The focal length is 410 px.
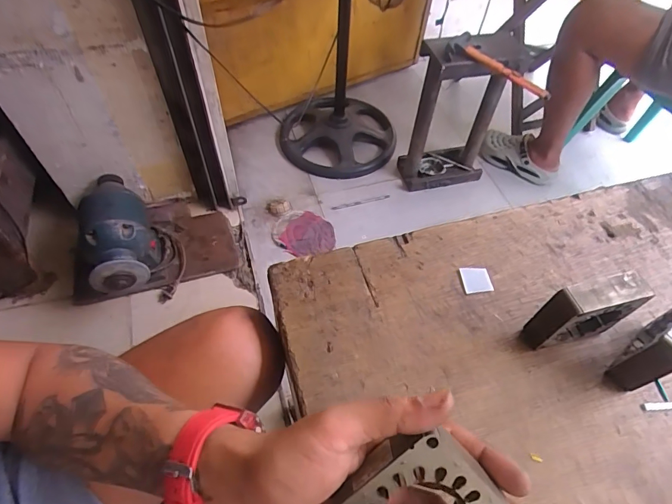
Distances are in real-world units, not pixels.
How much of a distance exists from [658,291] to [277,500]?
1.335 feet

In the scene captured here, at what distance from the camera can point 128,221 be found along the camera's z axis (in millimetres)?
852

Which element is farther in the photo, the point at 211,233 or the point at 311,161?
the point at 311,161

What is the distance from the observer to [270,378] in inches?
15.55

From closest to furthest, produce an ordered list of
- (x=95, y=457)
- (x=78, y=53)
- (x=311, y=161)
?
1. (x=95, y=457)
2. (x=78, y=53)
3. (x=311, y=161)

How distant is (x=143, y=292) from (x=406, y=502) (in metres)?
0.857

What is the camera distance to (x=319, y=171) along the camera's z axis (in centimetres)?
145.7

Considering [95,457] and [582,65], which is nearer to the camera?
[95,457]

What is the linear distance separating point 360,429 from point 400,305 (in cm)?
18.2

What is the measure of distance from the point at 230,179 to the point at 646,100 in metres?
1.468

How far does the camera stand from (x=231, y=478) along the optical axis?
23.4cm

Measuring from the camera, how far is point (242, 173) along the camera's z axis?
1491 millimetres

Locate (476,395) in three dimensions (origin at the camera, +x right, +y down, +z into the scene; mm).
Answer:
(117, 119, 342)

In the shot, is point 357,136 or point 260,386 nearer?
point 260,386

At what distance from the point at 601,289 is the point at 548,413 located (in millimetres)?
109

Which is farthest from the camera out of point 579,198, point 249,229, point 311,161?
point 311,161

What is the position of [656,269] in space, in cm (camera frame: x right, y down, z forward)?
(32.7, 1.8, 41.8)

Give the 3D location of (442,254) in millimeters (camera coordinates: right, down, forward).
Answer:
(110, 3, 420)

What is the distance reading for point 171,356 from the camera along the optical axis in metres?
0.372

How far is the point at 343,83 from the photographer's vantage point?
60.29 inches

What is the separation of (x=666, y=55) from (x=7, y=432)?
4.247 ft

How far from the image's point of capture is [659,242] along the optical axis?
43.7 cm

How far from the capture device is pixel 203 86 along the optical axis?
2.955 feet
